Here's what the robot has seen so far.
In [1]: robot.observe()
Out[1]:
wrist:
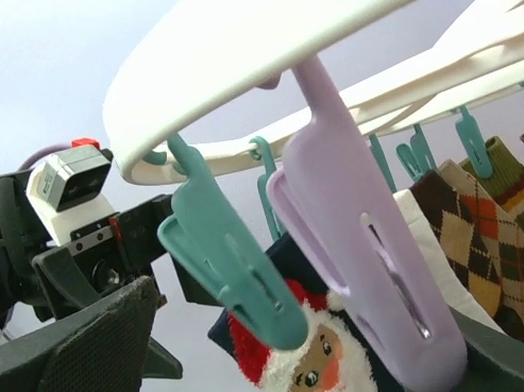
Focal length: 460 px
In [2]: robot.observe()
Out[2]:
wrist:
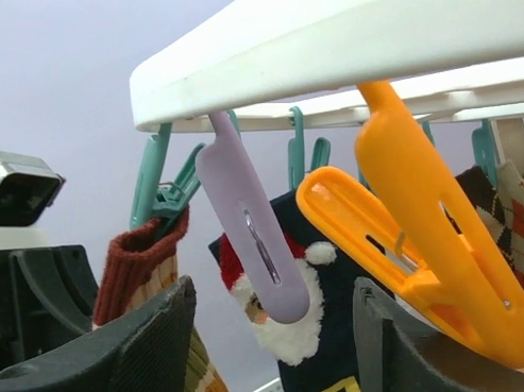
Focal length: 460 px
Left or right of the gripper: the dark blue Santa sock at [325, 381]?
right
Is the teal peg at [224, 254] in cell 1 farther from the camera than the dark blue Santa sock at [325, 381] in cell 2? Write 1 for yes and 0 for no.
0
